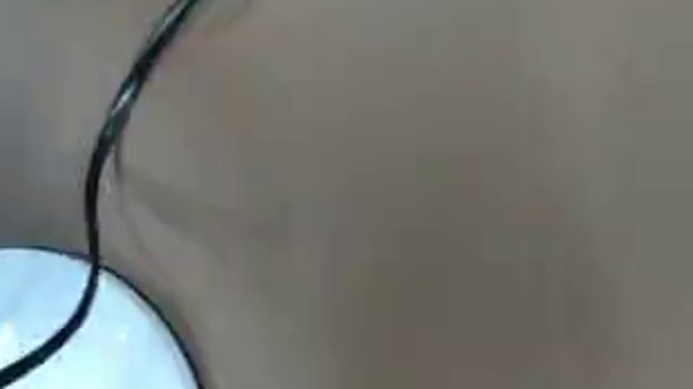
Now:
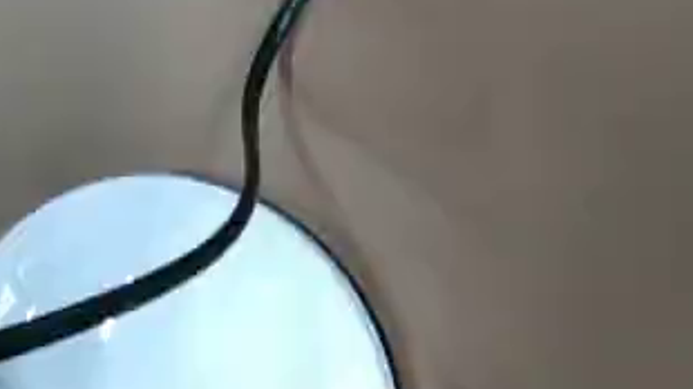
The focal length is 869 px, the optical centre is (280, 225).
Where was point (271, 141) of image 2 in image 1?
[108, 218]
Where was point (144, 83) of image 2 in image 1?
[8, 171]
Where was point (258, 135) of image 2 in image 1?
[98, 213]
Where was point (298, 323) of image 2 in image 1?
[128, 364]
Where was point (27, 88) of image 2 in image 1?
out of view
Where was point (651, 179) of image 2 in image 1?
[386, 247]
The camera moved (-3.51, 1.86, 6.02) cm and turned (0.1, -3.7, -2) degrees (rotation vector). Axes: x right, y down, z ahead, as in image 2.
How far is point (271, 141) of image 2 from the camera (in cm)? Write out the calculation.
Match in image 1: (108, 218)
Lens distortion: small
Without the rotation = (108, 218) rotated by (-0.1, 3.7, 2) degrees = (166, 215)
Disparity in x = 166 − 271 = -105 px
Pixels from centre = 166 − 280 = -114 px
Depth = (focal length × move right − pixels from centre × move ahead) / disparity = (869 × (-3.51) − (-114) × 6.02) / (-105) = (-3050.19 − (-686.28)) / (-105) = -2363.91 / (-105) = 22.5 cm
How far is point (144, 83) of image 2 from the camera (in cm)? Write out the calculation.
Match in image 1: (8, 171)
Lens distortion: small
Without the rotation = (8, 171) rotated by (-0.1, 3.7, 2) degrees = (70, 165)
Disparity in y = 165 − 83 = 82 px
Pixels from centre = 165 − 225 = -60 px
Depth = (focal length × move down − pixels from centre × move ahead) / disparity = (869 × 1.86 − (-60) × 6.02) / 82 = (1616.34 − (-361.2)) / 82 = 1977.54 / 82 = 24.1 cm
